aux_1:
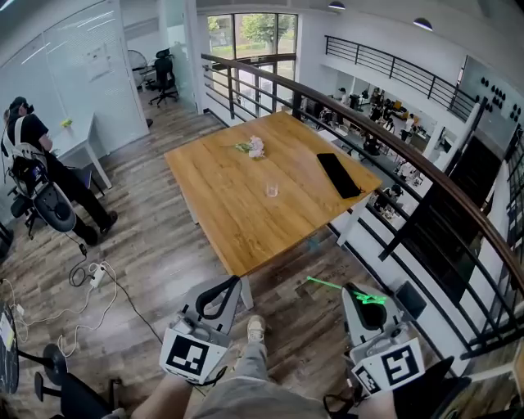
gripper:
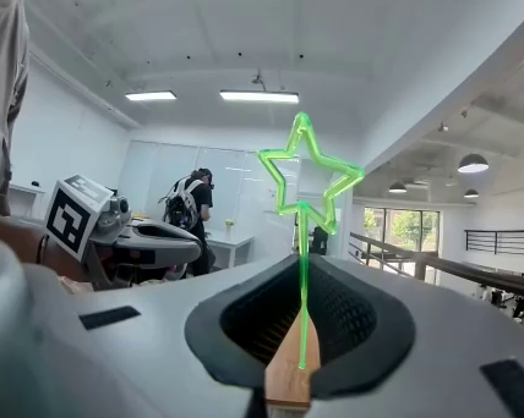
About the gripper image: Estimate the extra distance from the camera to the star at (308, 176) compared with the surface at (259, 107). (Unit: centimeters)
Roughly 125 centimetres farther from the camera.
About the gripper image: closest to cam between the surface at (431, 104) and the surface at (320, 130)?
Going with the surface at (431, 104).
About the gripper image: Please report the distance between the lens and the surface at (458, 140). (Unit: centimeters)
Estimated at 272 centimetres.
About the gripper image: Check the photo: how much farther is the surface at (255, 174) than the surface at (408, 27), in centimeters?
261 centimetres, approximately.
